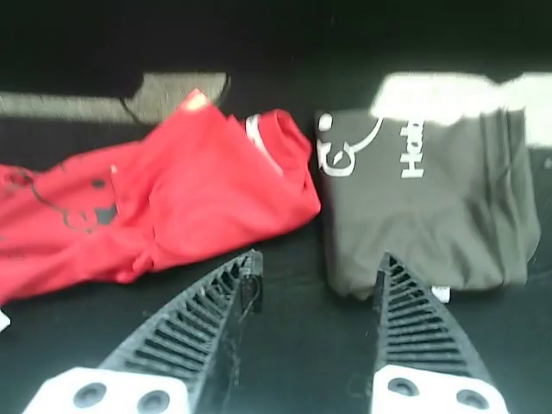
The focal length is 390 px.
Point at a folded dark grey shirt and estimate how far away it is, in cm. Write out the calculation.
Pixel: (423, 198)
Opposite edges: (322, 207), (533, 191)
Size in the image = √((533 - 322)² + (207 - 191)²) = 212 px
True size ≈ 17.3 cm
Depth = focal length · true size / size in the image = 390 · 17.3 / 212 = 31.8 cm
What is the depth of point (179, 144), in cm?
32.0
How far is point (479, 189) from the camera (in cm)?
33.4
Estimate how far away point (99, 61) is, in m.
0.363
